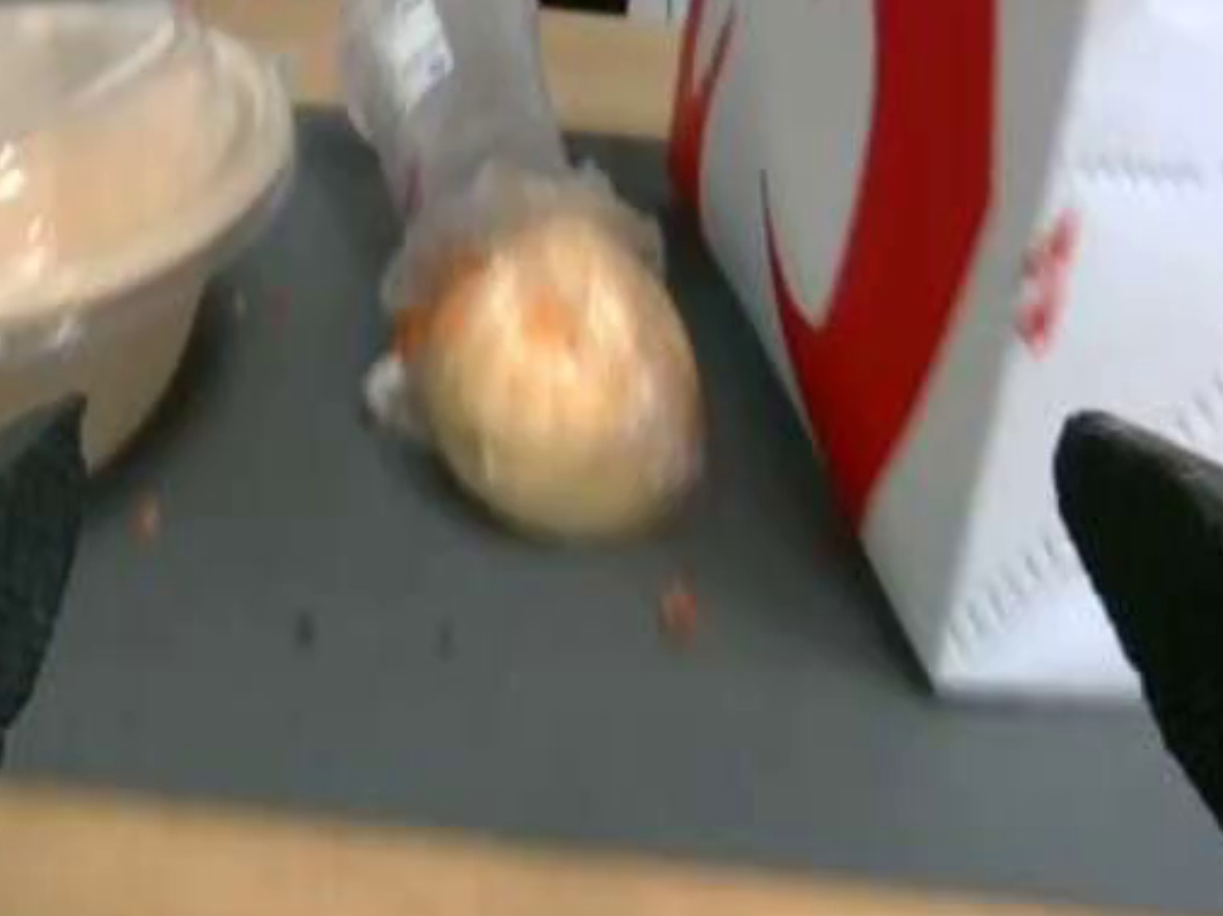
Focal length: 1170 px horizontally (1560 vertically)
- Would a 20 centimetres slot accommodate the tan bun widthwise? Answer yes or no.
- Yes.
